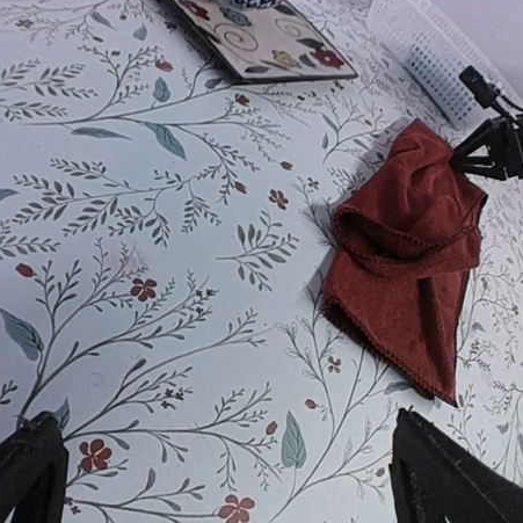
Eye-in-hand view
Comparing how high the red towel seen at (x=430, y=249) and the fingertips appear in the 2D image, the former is higher.
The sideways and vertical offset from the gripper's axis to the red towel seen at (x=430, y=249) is 14.7 centimeters to the right and 3.3 centimeters down.
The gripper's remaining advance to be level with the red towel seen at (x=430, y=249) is 17.2 centimeters.
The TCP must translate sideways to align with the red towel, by 14.7 centimeters to the right.
